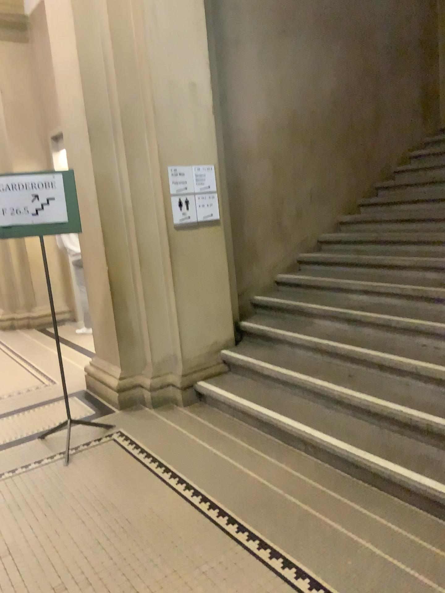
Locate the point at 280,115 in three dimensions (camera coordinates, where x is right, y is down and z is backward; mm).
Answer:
(541, -1697, -4699)

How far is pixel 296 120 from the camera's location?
4840mm

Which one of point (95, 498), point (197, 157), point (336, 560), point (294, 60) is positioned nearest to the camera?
point (336, 560)

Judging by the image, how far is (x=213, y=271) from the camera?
4074mm

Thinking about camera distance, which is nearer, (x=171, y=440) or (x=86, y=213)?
(x=171, y=440)

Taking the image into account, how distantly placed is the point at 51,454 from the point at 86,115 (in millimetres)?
2383

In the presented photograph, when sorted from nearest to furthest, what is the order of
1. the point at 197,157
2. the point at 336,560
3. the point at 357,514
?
1. the point at 336,560
2. the point at 357,514
3. the point at 197,157

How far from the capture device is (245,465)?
9.43ft

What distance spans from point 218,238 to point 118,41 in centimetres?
161

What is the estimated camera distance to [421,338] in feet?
10.4

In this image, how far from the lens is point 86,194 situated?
12.4 feet

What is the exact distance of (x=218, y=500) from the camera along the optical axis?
2.56 m

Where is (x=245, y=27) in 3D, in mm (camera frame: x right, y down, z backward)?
(196, -2349, -4359)

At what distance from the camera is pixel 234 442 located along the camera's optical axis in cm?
317

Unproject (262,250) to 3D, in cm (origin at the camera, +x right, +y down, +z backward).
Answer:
(36, -42, -469)

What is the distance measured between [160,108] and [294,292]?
1949 millimetres

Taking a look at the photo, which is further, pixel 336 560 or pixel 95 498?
pixel 95 498

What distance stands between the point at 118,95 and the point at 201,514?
2.82 metres

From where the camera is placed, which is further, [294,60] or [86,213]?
[294,60]

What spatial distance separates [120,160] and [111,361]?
5.23ft

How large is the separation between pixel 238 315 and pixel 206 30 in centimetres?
238

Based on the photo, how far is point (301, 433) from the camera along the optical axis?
2.91 metres

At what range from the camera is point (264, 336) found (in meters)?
4.13
